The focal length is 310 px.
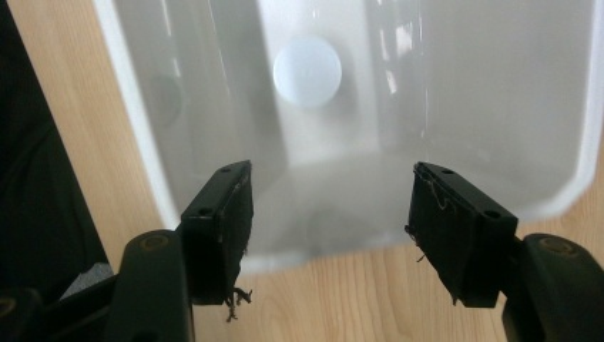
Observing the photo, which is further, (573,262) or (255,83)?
(255,83)

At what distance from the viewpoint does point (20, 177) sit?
10.94 inches

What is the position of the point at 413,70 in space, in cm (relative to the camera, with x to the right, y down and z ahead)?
(8.6, -7.7, 23.7)

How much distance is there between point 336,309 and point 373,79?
210 mm

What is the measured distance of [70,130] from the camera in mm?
235

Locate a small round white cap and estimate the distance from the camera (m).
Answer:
[306, 70], 0.222 m

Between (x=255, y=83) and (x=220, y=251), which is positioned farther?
(x=255, y=83)

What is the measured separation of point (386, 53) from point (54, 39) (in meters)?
0.240

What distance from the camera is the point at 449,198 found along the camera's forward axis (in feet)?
0.272

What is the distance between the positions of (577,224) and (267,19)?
32.5 cm

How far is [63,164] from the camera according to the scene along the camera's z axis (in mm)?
284

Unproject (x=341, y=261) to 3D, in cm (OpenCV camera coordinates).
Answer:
(3.6, 8.1, 27.8)

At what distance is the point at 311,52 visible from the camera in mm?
221

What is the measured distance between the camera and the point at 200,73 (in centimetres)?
22.9

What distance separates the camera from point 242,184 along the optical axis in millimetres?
91

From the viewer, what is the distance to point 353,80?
0.237 meters

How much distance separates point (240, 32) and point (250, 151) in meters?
0.088
